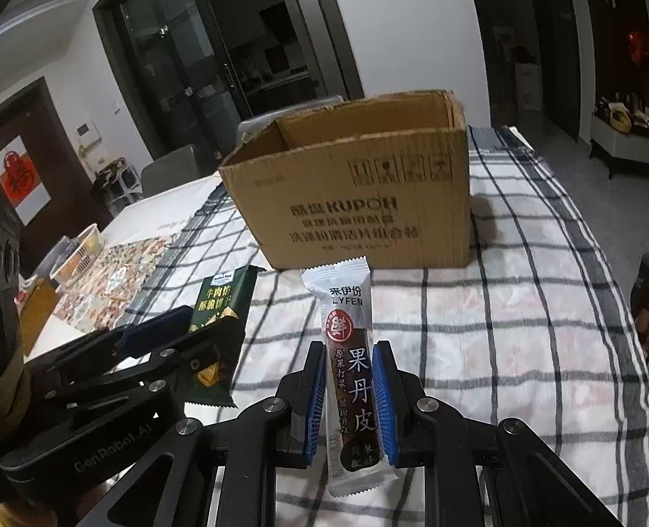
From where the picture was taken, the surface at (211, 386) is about 5 inches away.
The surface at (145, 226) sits 29 inches from the camera.
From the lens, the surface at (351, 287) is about 5 inches away.
